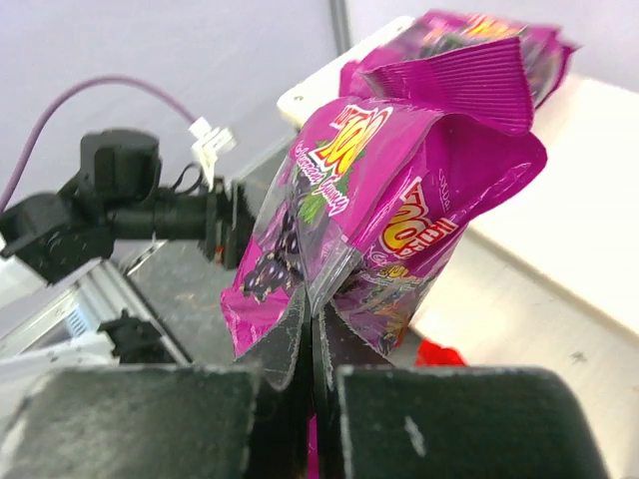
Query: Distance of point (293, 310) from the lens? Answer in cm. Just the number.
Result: 11.5
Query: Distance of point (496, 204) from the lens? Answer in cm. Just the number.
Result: 13.2
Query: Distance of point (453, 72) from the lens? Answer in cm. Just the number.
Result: 12.9
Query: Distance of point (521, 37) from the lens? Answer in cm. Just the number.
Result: 30.0
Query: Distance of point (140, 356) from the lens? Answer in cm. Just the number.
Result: 51.7
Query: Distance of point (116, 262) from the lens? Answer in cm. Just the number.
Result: 80.7
